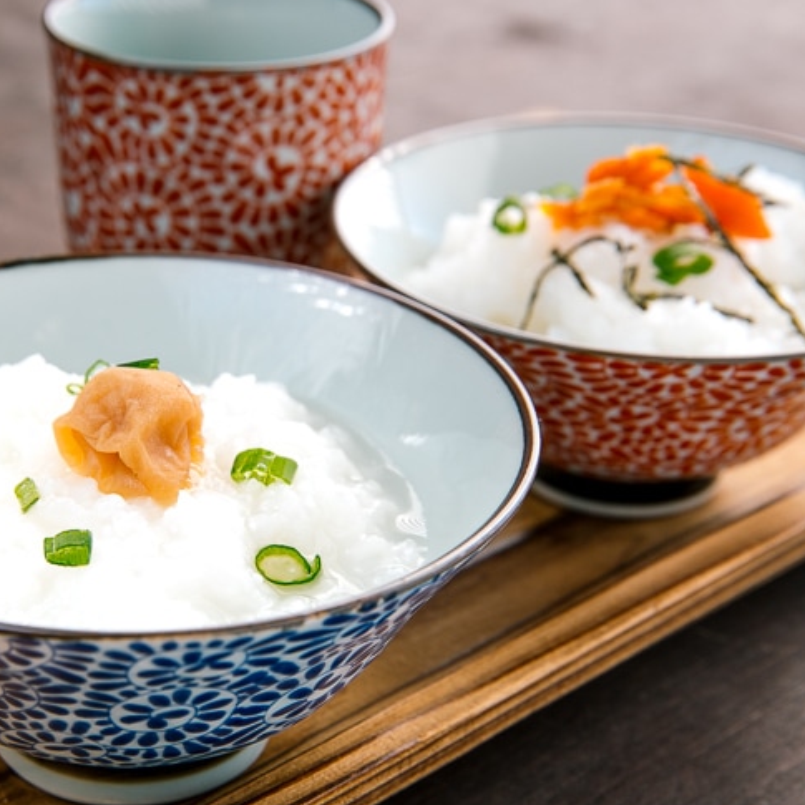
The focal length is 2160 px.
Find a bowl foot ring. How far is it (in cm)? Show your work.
Location: (128, 780)
Endpoints: (9, 767), (251, 764)
Size in pixels = sqrt((251 - 9)**2 + (767 - 764)**2) = 242 px
Real size ~ 3.8 cm
Distance = focal length * real size / size in pixels = 2160 * 3.8 / 242 = 33.9 cm
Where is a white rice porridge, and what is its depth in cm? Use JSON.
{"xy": [133, 540], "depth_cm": 33.3}
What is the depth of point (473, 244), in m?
0.445
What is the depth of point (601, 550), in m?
0.412
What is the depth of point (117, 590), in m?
0.321
